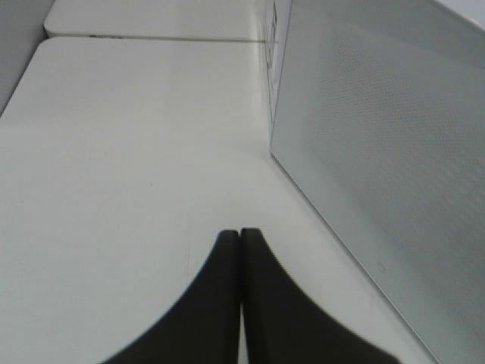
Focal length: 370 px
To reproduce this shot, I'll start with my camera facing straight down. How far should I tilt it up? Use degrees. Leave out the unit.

35

